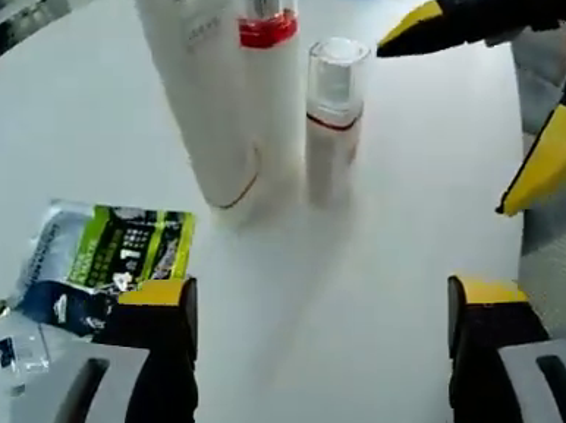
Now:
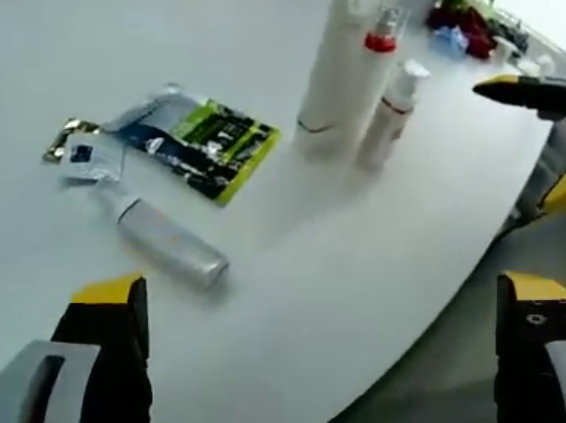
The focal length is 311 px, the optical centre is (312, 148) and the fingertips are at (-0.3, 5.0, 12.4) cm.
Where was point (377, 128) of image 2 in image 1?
[320, 157]
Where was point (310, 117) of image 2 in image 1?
[215, 192]
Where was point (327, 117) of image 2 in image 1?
[241, 177]
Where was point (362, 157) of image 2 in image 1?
[316, 196]
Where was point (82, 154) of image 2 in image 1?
[7, 352]
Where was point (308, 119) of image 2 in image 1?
[215, 194]
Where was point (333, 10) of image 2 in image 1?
[151, 22]
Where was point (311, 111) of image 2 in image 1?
[211, 183]
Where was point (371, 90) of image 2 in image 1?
[284, 99]
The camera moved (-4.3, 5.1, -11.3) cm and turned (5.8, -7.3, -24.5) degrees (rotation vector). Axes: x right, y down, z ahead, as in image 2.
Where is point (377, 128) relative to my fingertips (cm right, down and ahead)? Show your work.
In image 1: (320, 157)
Lens distortion: small
Without the rotation = (320, 157) rotated by (-5.8, 7.3, 24.5) degrees = (348, 199)
Parallax in y = 199 − 128 = 71 px
Pixels from centre = 199 − 148 = 51 px
Depth = (focal length × move down − pixels from centre × move ahead) / parallax = (311 × 5.1 − 51 × (-11.3)) / 71 = (1586.1 − (-576.3)) / 71 = 2162.4 / 71 = 30.5 cm
Right of the camera = (x − centre x) × depth / focal length = (377 − 312) × 30.5 / 311 = 6.4 cm
Down from the camera = (y − centre y) × depth / focal length = (128 − 148) × 30.5 / 311 = -2.0 cm
Offset = (right, down, depth) − fingertips = (6.4, -2.0, 30.5) − (-0.3, 5.0, 12.4) = (6.7, -7.0, 18.1) cm
If I closed now, would that point be between the fingertips? no
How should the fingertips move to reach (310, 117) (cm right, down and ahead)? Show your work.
In image 1: (215, 192)
Lens distortion: small
Without the rotation = (215, 192) rotated by (-5.8, 7.3, 24.5) degrees = (239, 186)
Parallax in x = 239 − 310 = -71 px
Pixels from centre = 239 − 312 = -73 px
Depth = (focal length × move right − pixels from centre × move ahead) / parallax = (311 × (-4.3) − (-73) × (-11.3)) / (-71) = (-1337.3 − 824.9) / (-71) = -2162.2 / (-71) = 30.5 cm
Right of the camera = (x − centre x) × depth / focal length = (310 − 312) × 30.5 / 311 = -0.2 cm
Down from the camera = (y − centre y) × depth / focal length = (117 − 148) × 30.5 / 311 = -3.0 cm
Offset = (right, down, depth) − fingertips = (-0.2, -3.0, 30.5) − (-0.3, 5.0, 12.4) = (0.1, -8.0, 18.1) cm
If I closed now, would that point be between the fingertips? no
